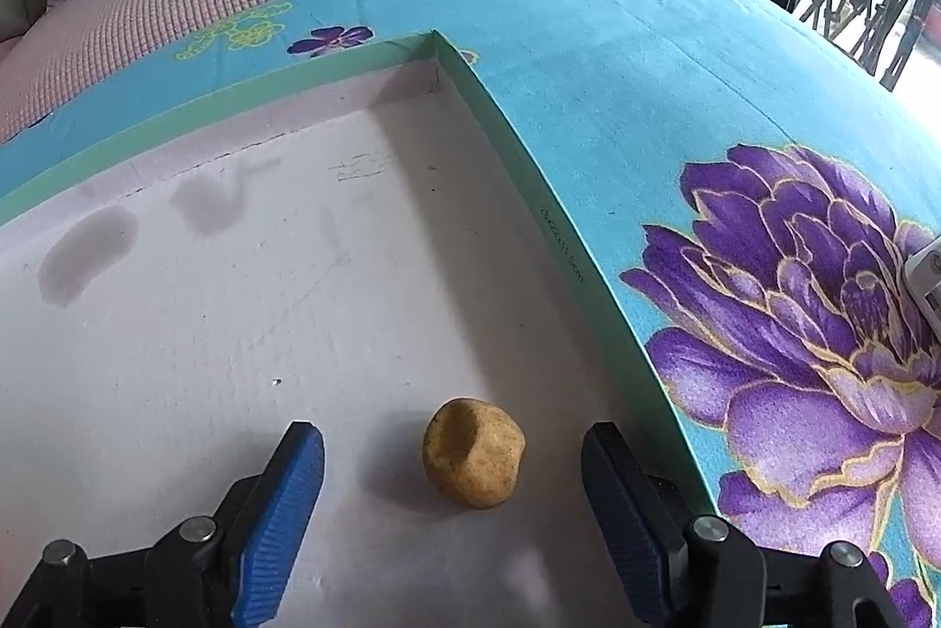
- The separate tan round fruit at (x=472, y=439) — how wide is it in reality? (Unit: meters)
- 0.023 meters.
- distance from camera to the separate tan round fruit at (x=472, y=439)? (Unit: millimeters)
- 107 millimeters.
